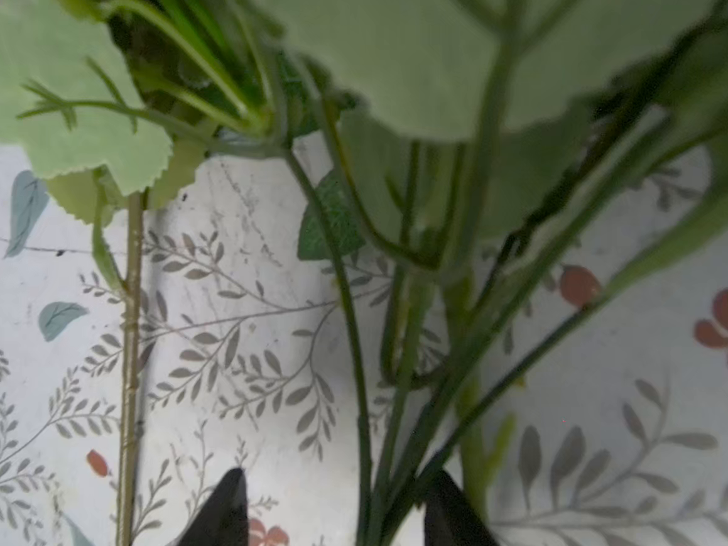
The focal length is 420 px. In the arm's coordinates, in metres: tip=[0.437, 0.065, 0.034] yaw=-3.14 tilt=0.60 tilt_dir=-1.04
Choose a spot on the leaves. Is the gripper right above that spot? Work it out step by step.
Leaves: pixel (31, 100)
Where the gripper would land: (357, 455)
Gap right in the image ~ -0.057 m
Gap up in the image ~ 0.080 m
Image right, in the arm's axes = (cos(yaw), sin(yaw)) = (cos(-3.14), sin(-3.14)) = (-1.000, -0.002)
Image up, in the arm's axes = (-sin(yaw), cos(yaw)) = (0.002, -1.000)
Move = gap right * image right + gap up * image up = -0.057 * (-1.000, -0.002) + 0.080 * (0.002, -1.000) = (0.057, -0.080) m
Goal = tip + move = (0.437, 0.065) + (0.057, -0.080) = (0.494, -0.015) m
Length of the move = sqrt(0.057**2 + (-0.080)**2) = 0.098 m
Lined up (within 0.02 m)? 0.098 >= 0.02, so no
